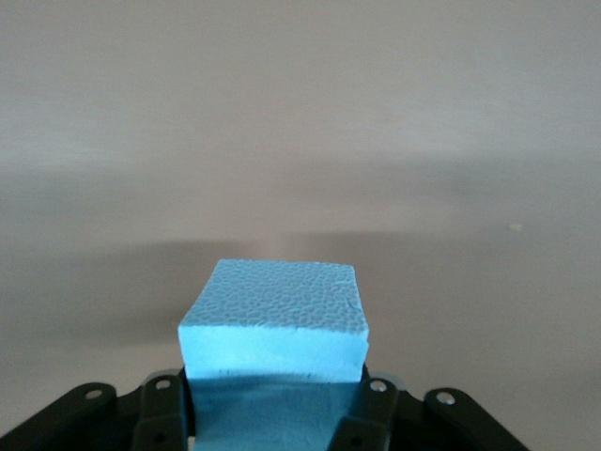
Input: Give me the depth of the blue block @ (273, 319). (Unit: m) A rough figure will do. Tell me briefly.
Output: Approximately 0.12 metres.
Input: Give me the depth of the point at (148, 422). (Unit: m) A rough figure will do. Tell me briefly.
Output: Approximately 0.09 metres.
Input: Give me the depth of the point at (275, 437). (Unit: m) A rough figure will do. Tell me briefly.
Output: Approximately 0.12 metres.
Input: Give me the depth of the point at (333, 105). (Unit: m) A rough figure will do. Tell me briefly.
Output: Approximately 0.24 metres.
Input: Give me the depth of the point at (96, 210). (Unit: m) A rough figure will do. Tell me briefly.
Output: Approximately 0.24 metres.
Input: Give me the depth of the point at (579, 43). (Unit: m) A rough figure will do. Tell me briefly.
Output: Approximately 0.26 metres.
Input: Which object has the greater depth, the point at (277, 331) or the point at (502, 173)? Tell me briefly.
Output: The point at (502, 173) is further.
Input: Distance, the point at (579, 43) to the point at (277, 331)? (Unit: m) A rough figure will do. Tell me briefly.
Output: Somewhere around 0.30 metres.
